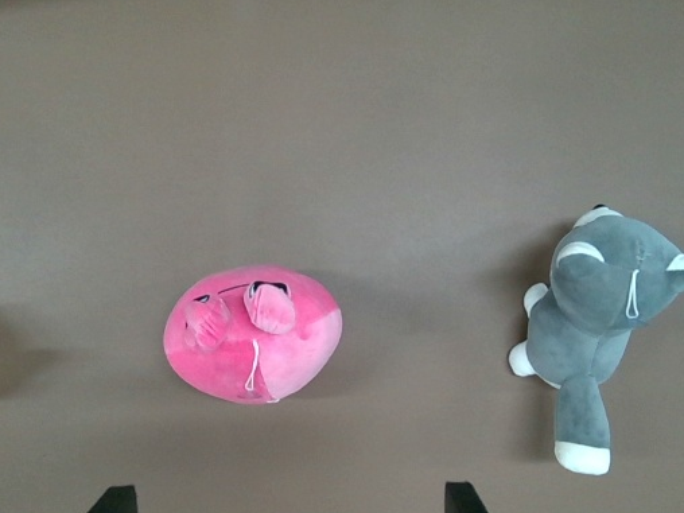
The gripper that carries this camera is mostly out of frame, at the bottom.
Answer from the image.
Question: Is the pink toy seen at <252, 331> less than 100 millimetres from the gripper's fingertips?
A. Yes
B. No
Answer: B. No

